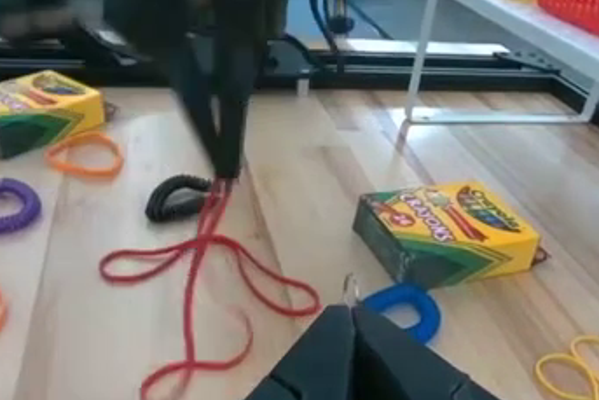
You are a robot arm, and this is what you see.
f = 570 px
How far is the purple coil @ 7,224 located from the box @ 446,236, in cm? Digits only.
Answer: 27.0
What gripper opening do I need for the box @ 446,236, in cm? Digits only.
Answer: 10.5
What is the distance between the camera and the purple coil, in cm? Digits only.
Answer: 34.8
